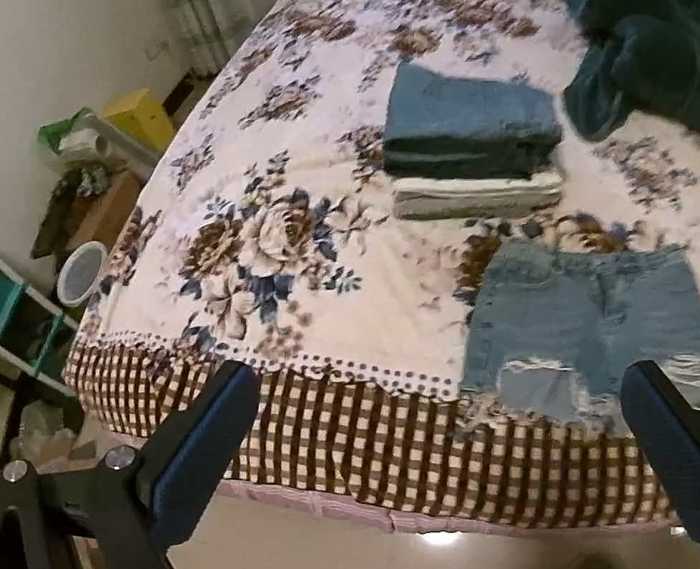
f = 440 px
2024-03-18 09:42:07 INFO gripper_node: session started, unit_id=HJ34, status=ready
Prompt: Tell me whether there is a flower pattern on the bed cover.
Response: Yes, the bed cover has a flower pattern on it.

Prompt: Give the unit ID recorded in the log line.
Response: HJ34

Prompt: Tell me the distance between the camera and the spot at (77,160). Use millimetres. A rough figure will do. Return JSON.
Response: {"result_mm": 1490}

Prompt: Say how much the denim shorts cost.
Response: I can't tell the price of the shorts from the photo.

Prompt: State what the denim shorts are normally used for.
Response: They are normally worn as clothing on the lower body.

Prompt: Verify: the spot at (150,22) has smaller depth from the camera than the floral bed cover at pixel (264,207). Return JSON.
Response: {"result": false}

